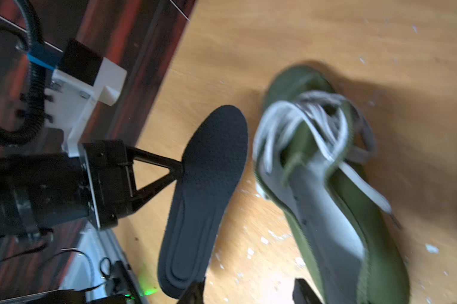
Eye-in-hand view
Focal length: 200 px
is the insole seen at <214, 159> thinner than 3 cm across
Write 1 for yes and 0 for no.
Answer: 0
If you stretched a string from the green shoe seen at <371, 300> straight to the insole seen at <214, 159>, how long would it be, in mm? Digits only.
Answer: 184
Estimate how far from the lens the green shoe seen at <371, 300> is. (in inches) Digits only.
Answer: 5.6
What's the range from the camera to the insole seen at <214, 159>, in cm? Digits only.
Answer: 23.3
